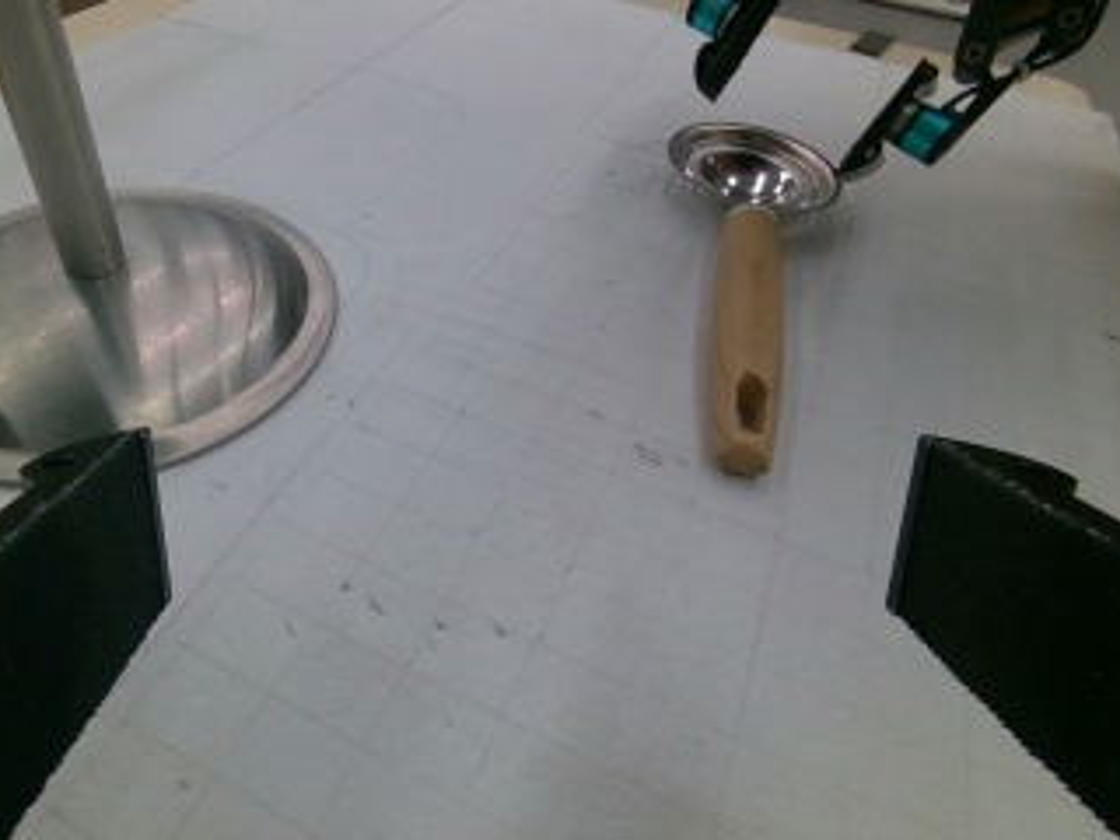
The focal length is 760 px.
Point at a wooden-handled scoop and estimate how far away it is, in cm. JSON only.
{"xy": [747, 306], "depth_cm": 25.8}
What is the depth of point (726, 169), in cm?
33.9
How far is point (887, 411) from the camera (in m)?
0.249
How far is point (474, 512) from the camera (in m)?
0.206
